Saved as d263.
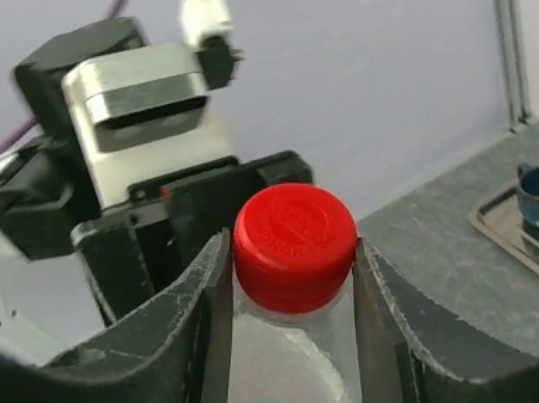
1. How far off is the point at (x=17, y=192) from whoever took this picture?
32.3 centimetres
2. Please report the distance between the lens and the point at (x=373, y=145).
93.0 centimetres
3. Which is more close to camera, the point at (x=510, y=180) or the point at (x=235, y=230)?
The point at (x=235, y=230)
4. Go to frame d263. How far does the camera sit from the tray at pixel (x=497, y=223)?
78.8 centimetres
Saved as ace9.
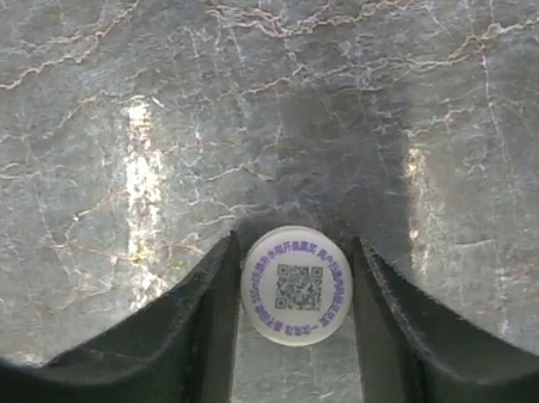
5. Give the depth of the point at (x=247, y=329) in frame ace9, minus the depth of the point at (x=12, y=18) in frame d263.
-50.8 centimetres
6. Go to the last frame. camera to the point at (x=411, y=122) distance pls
14.4 centimetres
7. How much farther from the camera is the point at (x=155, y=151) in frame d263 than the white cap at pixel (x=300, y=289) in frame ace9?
8.2 centimetres
